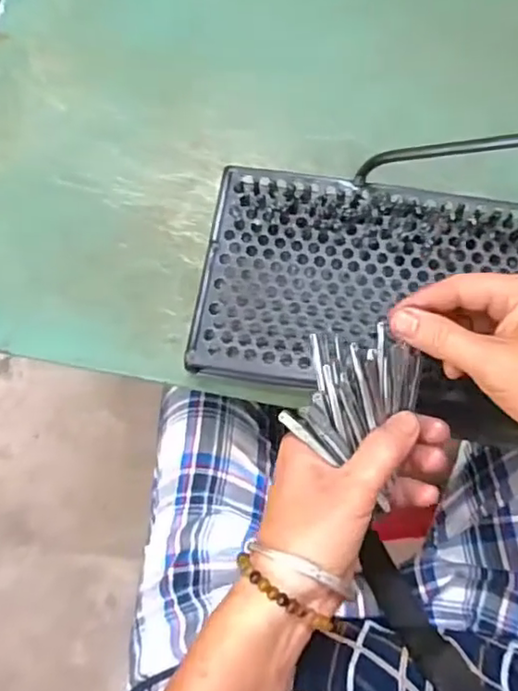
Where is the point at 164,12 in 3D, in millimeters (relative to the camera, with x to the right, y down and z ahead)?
(-87, -302, 522)

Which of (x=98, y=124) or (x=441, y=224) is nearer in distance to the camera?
(x=441, y=224)

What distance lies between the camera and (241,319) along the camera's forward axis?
40.4 cm

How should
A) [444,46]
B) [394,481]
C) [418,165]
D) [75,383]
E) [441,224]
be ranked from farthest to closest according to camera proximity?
[75,383] → [444,46] → [418,165] → [441,224] → [394,481]

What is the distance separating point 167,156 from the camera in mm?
500

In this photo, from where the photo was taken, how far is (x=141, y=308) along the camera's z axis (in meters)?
0.481

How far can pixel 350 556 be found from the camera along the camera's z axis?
0.314 metres

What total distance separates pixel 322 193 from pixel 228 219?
0.224 feet

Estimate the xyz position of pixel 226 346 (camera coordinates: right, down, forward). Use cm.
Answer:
(-2.1, -0.1, 40.1)

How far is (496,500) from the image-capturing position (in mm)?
512

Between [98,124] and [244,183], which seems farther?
[98,124]

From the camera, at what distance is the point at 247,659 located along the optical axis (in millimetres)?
307

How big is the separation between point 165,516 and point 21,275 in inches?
9.02

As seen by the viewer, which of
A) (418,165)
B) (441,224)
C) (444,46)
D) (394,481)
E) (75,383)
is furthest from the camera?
(75,383)

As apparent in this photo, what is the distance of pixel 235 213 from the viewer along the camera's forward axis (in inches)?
16.26

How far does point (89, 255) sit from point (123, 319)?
0.059 metres

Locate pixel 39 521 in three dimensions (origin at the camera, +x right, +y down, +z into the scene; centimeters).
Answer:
(-35.6, 27.9, 107.6)

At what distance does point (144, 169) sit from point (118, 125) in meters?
0.045

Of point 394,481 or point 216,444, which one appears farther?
point 216,444

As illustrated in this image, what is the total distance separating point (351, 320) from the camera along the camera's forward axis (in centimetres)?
40.0

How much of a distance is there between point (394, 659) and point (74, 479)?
0.794 m

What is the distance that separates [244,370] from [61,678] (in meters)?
0.878

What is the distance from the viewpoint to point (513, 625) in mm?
460
